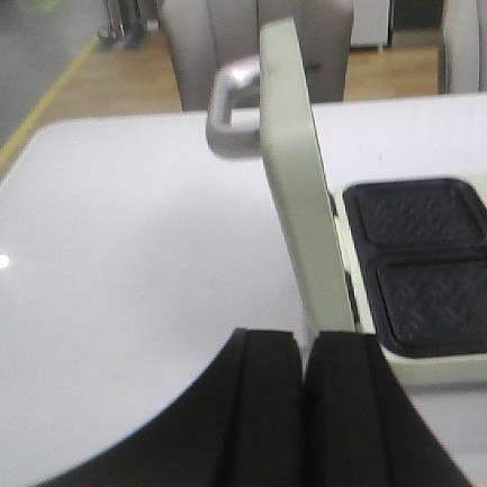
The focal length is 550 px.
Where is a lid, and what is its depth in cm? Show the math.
Pixel: (289, 143)
Edge pixels: (270, 184), (324, 173)
Apparent size = sqrt((324 - 270)^2 + (184 - 173)^2) = 55 px
True size: about 3.0 cm
Depth = focal length * true size / apparent size = 550 * 3.0 / 55 = 30.0 cm
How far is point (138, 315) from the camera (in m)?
0.54
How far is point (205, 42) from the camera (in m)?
1.50
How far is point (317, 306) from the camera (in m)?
0.35
